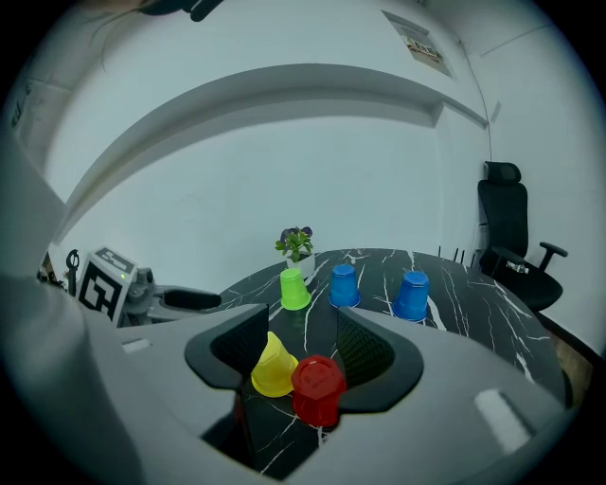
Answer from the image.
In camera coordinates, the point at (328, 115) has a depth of 52.2 centimetres.
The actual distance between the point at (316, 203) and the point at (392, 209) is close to 39.6 centimetres.
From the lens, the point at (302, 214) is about 61.7 centimetres away.
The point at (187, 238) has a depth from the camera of 58.9 centimetres.
